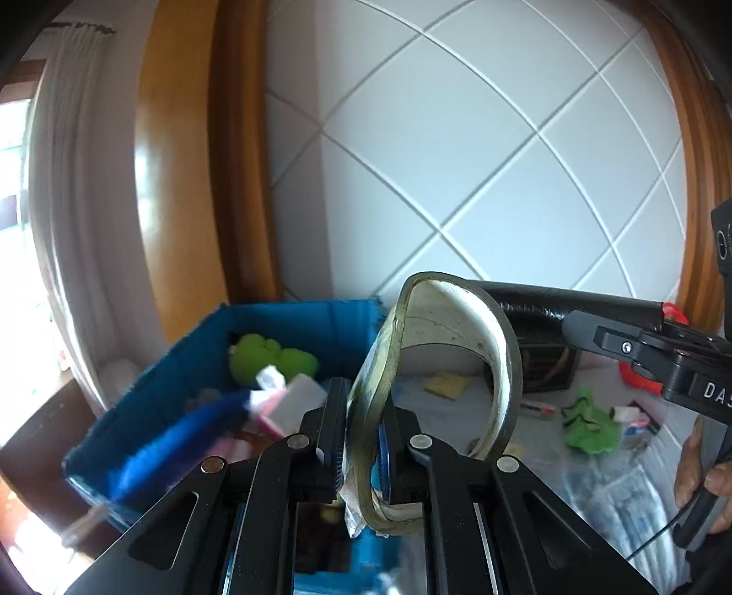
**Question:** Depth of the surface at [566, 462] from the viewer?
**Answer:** 453 millimeters.

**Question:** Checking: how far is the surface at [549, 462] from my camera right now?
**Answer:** 472 millimeters.

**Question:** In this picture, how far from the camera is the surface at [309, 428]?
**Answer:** 87 millimeters.

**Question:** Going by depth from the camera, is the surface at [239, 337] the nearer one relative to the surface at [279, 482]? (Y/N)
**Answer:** N.

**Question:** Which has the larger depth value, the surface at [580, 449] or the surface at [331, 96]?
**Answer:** The surface at [331, 96].

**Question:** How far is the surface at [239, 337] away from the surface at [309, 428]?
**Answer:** 645 millimeters.

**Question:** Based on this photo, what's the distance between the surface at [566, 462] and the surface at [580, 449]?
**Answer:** 66 millimeters.

